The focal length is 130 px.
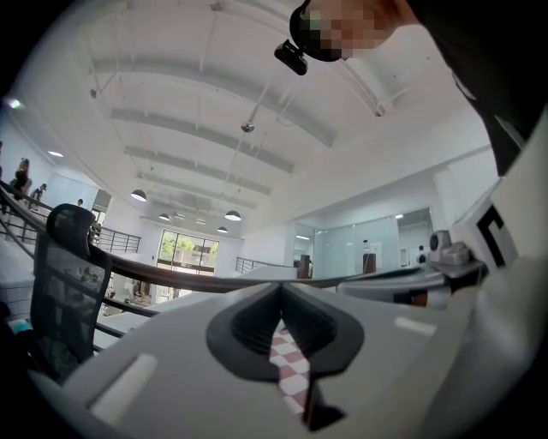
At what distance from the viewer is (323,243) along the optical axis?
4499mm

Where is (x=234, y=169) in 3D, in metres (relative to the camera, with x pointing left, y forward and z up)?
(1.355, 3.871, 1.597)

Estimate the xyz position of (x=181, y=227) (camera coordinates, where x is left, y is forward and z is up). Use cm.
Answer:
(448.8, 533.6, -39.6)

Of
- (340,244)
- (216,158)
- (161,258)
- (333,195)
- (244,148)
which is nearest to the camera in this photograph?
(333,195)

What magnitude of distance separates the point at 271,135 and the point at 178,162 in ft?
10.165

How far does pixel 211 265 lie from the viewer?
540.3 centimetres

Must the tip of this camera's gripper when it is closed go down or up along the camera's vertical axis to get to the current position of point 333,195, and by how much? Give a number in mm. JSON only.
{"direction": "up", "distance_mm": 512}

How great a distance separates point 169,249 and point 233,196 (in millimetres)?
4102

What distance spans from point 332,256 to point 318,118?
391.5 cm

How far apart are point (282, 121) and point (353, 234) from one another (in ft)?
11.656

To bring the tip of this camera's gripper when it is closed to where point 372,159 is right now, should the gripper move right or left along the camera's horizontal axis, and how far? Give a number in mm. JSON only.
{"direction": "right", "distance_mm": 1561}

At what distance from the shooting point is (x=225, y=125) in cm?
242.9

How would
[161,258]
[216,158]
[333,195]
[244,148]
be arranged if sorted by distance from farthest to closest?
1. [161,258]
2. [216,158]
3. [244,148]
4. [333,195]

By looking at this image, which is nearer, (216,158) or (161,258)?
(216,158)

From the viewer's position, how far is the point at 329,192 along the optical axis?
8.217 feet

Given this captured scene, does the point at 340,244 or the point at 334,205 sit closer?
the point at 334,205

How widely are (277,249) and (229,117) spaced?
3.651m

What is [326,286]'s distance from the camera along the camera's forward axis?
0.890 meters

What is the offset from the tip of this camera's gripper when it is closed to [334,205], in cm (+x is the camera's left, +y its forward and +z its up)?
(-114.7, 234.7, 33.3)

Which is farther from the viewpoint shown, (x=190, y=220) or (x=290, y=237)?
(x=190, y=220)

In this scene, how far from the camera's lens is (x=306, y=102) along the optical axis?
1783 mm

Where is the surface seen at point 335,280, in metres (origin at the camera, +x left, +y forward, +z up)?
(-0.487, 0.964, -0.512)

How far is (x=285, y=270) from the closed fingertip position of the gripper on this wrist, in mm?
2468

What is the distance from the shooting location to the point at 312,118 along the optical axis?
2.087 meters

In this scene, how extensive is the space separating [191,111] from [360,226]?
5213 millimetres

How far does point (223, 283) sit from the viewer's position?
0.570 metres

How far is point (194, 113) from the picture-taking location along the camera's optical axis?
6.722 ft
